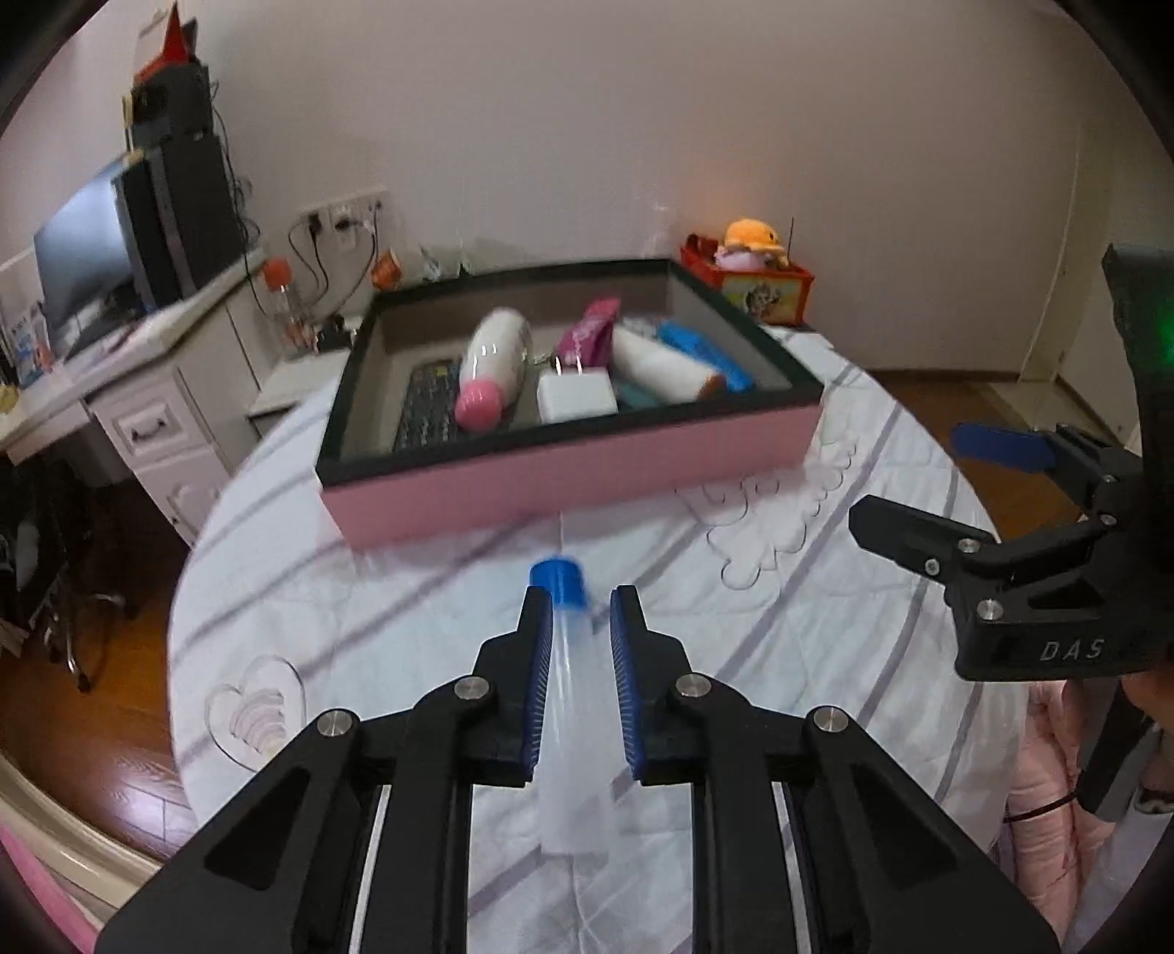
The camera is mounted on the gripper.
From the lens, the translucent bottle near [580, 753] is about 15.4 centimetres away.
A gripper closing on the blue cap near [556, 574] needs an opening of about 2.3 centimetres.
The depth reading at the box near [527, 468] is 21.7 centimetres.
